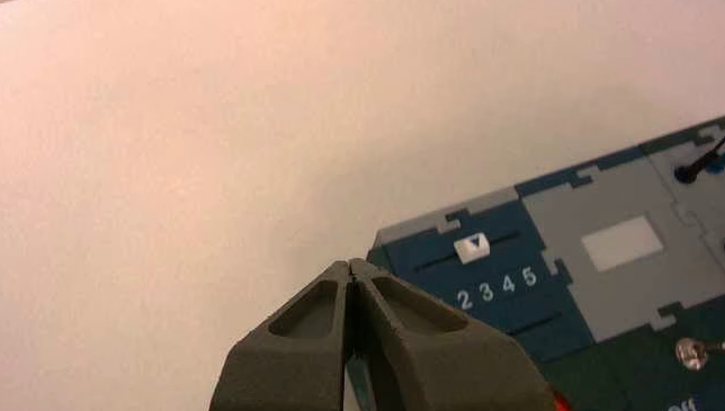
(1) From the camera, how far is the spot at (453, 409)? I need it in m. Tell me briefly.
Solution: I'd estimate 0.072 m.
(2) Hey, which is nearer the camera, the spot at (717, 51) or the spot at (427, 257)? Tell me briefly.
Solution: That's the spot at (427, 257).
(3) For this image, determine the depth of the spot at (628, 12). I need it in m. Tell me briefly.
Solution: It's roughly 0.517 m from the lens.
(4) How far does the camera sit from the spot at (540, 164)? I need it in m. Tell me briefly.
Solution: Looks like 0.446 m.
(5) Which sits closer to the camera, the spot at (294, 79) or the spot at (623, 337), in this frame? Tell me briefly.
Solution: I'd say the spot at (623, 337).
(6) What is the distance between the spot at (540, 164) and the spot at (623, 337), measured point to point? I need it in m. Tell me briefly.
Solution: ~0.178 m
